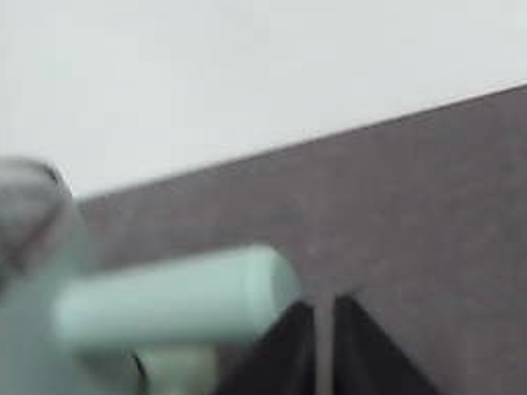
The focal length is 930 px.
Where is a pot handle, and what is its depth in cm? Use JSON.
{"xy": [217, 297], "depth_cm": 31.1}
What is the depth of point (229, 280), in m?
0.31
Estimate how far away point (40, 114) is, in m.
0.78
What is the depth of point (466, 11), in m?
0.73
